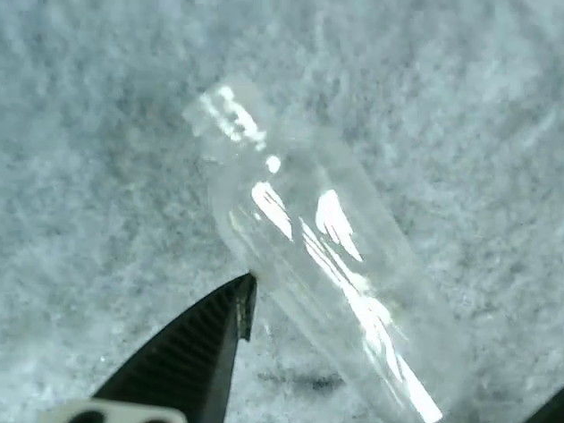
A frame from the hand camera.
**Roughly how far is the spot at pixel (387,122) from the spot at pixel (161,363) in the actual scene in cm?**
9.5 cm

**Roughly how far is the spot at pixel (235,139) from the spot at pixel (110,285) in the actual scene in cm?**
6.5 cm

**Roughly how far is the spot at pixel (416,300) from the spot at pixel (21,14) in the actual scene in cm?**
14.8 cm

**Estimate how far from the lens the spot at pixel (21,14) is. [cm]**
10.2 cm

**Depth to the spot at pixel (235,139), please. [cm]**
11.8 cm

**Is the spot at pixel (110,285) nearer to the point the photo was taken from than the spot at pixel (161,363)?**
no

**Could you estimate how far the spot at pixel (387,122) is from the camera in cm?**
12.9 cm

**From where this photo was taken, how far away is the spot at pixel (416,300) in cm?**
14.7 cm

